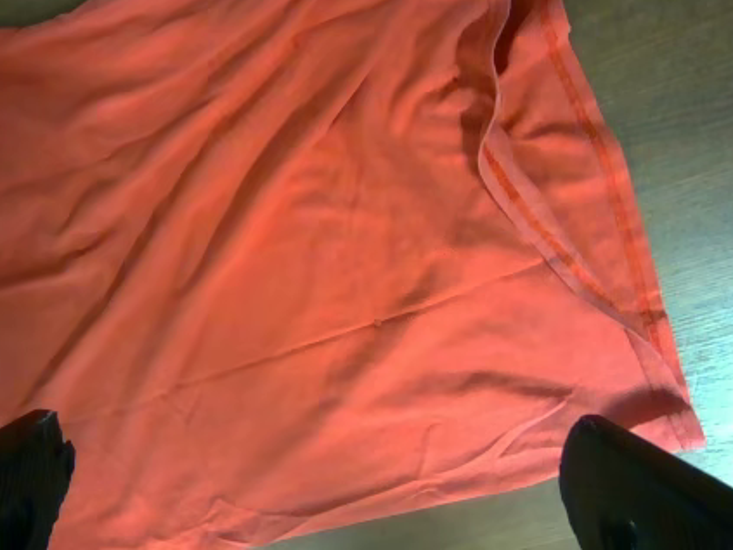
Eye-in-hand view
**is the orange cloth near [224, 214] left of the jaws
(Y/N)**
Y

**Distance the end effector must still advance to draw level with the orange cloth near [224, 214]?**
Around 12.1 inches forward.

